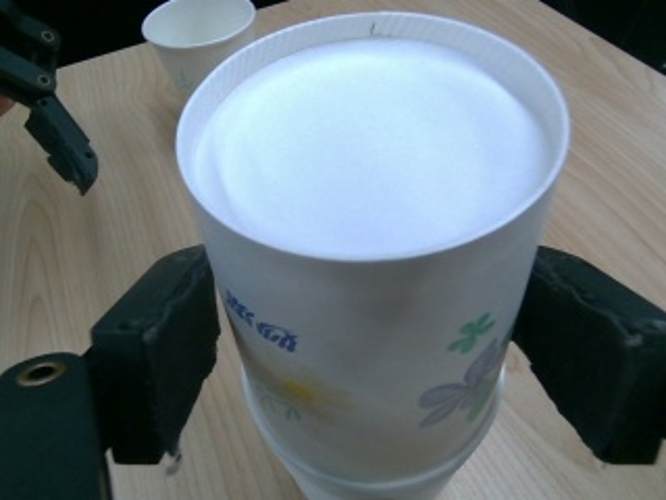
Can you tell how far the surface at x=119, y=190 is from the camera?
Roughly 31.6 cm
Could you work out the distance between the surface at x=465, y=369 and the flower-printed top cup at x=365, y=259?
Roughly 3.2 cm
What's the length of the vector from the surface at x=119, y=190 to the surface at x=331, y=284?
Roughly 30.4 cm
